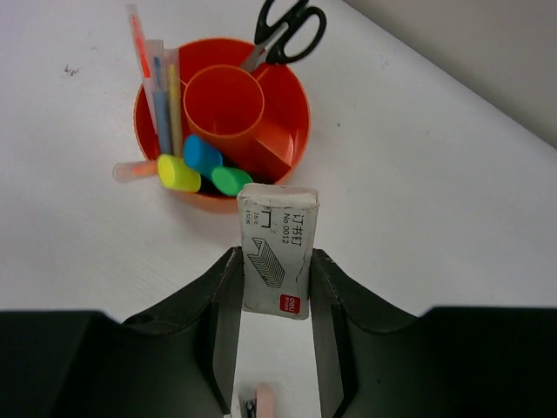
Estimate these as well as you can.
Behind the spot at (258,212), at a greater camera distance, sits the spot at (479,233), by 27.7 cm.
The spot at (295,106) has a depth from the camera of 32.3 cm.
From where the picture was taken, the spot at (324,47) is about 42.4 cm away.
From the lens, the spot at (97,216) is about 34.7 cm away.
Seen from the camera, the spot at (185,277) lies at a depth of 34.7 cm.
Along the camera's viewing axis, the spot at (23,173) is 34.6 cm out.
